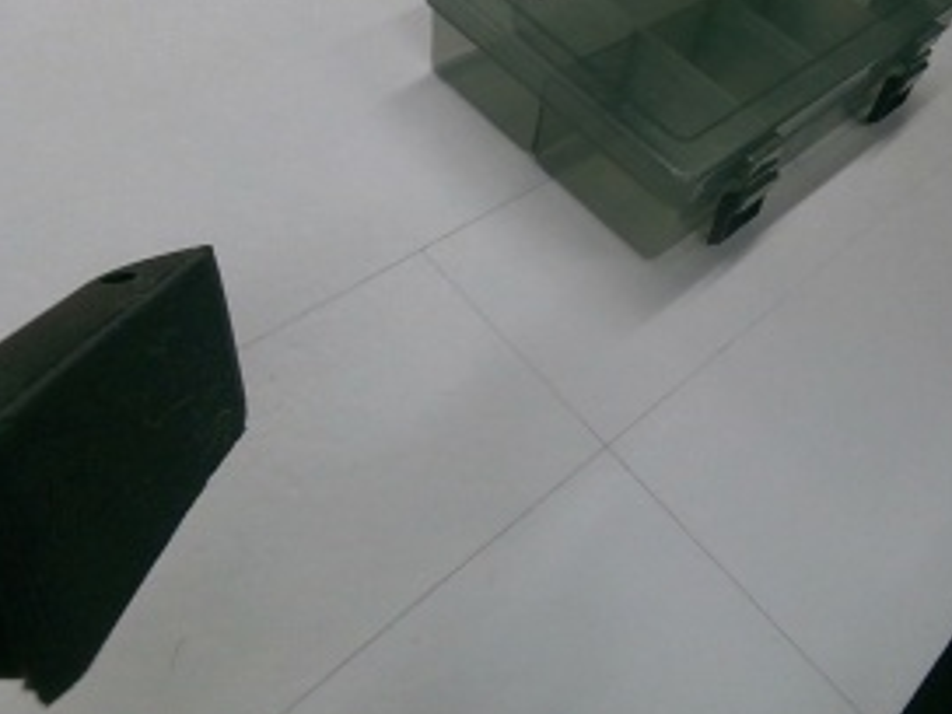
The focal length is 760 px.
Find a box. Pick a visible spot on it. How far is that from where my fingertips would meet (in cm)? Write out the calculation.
Where the fingertips would meet: at (597, 306), depth ≈ 10.8 cm
Box: at (663, 47), depth ≈ 27.7 cm
Ahead = object depth - fingertip depth = 27.7 - 10.8 = 16.9 cm
Right of the fingertips ≈ 3.2 cm
Down from the fingertips ≈ -10.2 cm
Straight-line distance = sqrt(ahead^2 + right^2 + down^2) = sqrt(16.9^2 + 3.2^2 + (-10.2)^2) = 20.0 cm
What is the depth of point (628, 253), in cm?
27.6
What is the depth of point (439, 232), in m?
0.266
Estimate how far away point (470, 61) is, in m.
0.287
